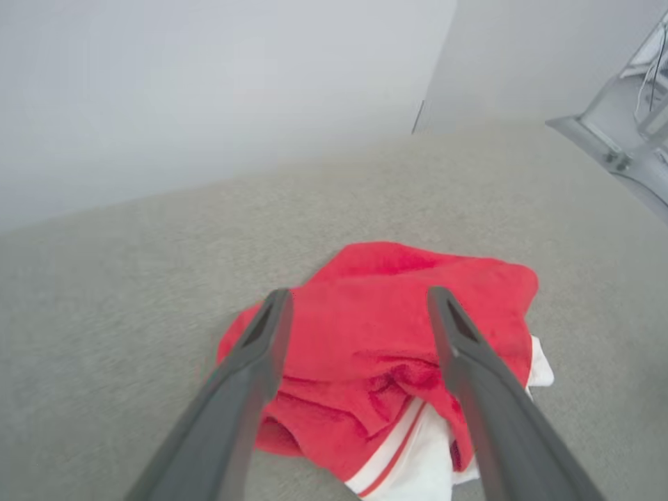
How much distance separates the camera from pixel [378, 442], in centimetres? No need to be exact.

20 centimetres.

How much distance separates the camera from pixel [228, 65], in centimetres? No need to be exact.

44 centimetres.

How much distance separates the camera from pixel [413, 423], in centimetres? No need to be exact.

20 centimetres.

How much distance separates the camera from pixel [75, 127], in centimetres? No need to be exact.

41 centimetres.

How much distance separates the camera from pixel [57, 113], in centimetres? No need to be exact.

39 centimetres.

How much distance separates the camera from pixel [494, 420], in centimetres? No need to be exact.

6 centimetres.

